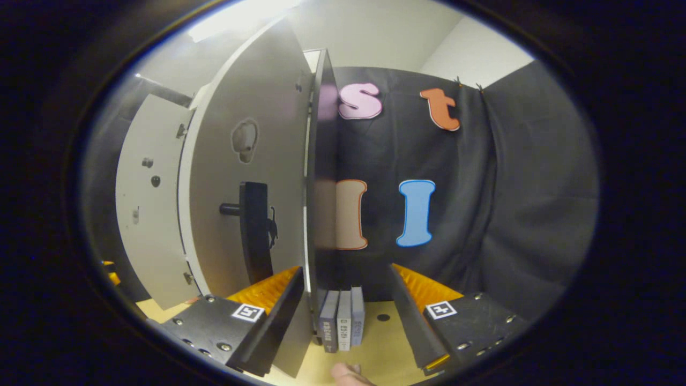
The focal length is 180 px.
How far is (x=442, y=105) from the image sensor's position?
1.961ft

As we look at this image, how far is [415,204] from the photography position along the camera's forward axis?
2.081 feet

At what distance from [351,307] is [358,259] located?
0.950 ft

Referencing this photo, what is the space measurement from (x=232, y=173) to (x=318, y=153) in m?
0.238

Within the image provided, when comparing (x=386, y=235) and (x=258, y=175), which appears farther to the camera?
(x=386, y=235)

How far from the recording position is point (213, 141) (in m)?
0.090

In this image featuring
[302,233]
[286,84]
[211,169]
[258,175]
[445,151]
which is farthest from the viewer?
[445,151]

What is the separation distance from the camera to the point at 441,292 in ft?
0.270

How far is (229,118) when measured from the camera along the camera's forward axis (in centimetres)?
10.3

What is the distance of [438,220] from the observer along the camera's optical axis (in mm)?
632

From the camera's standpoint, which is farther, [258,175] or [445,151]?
[445,151]

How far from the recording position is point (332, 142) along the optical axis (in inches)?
20.47

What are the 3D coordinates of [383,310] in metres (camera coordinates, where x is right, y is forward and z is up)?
(0.192, 0.630, -0.609)

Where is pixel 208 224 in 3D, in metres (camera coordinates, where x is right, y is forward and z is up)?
(-0.093, 0.089, -0.022)

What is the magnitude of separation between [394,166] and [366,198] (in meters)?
0.175

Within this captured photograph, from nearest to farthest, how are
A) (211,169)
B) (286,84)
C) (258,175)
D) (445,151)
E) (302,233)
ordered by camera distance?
(211,169)
(258,175)
(286,84)
(302,233)
(445,151)

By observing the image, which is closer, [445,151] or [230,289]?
[230,289]

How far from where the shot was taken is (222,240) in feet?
0.337

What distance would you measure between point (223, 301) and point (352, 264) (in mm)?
666

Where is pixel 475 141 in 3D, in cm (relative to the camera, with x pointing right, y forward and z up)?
(61.2, 58.5, 29.3)

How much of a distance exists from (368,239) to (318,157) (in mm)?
450

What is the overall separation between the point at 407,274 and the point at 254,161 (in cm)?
18.3

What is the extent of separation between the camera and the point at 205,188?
88 millimetres
